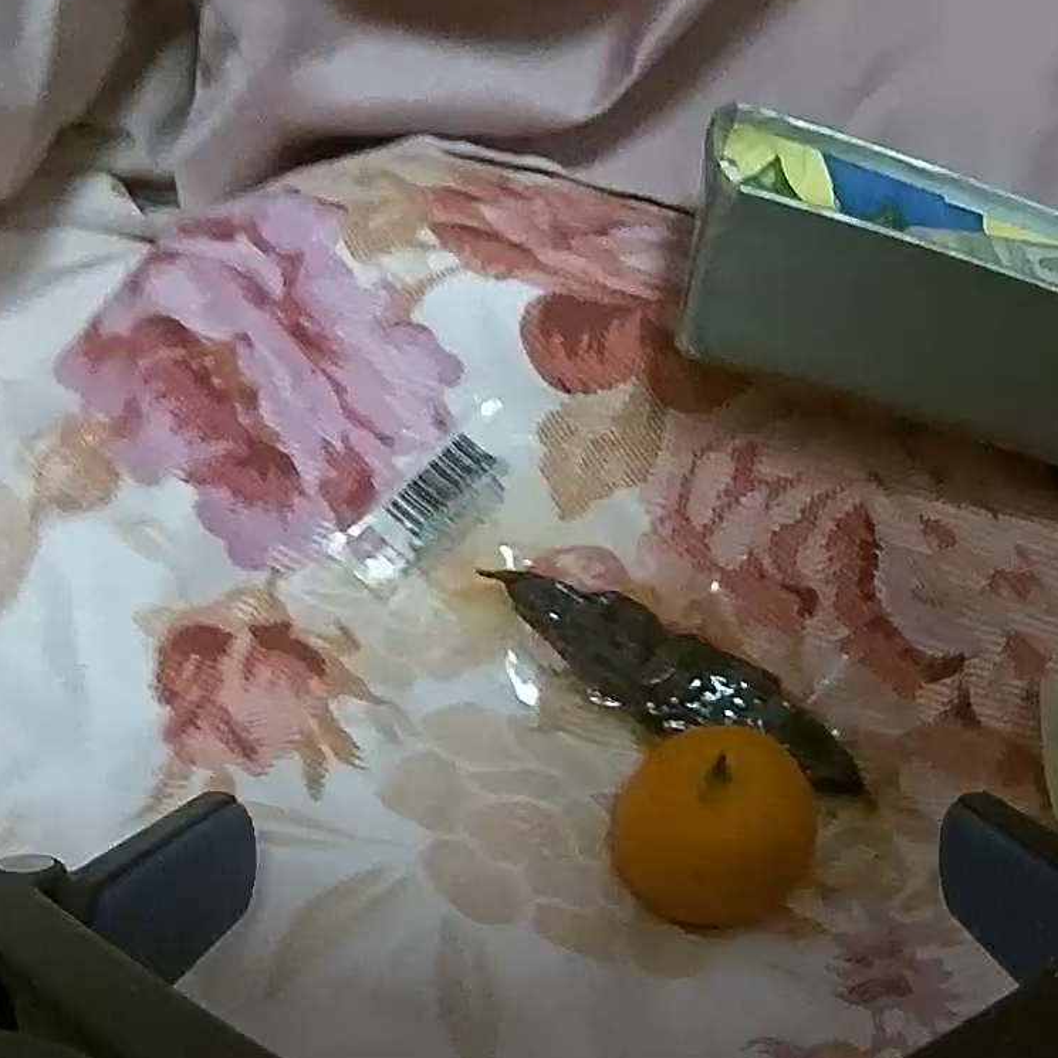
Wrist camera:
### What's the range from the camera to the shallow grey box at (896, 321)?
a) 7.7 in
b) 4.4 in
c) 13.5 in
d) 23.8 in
a

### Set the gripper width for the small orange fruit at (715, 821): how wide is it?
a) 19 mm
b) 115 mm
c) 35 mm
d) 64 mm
c

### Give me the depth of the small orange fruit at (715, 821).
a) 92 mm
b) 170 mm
b

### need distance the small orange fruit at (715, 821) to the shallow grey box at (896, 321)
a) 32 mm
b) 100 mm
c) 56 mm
b

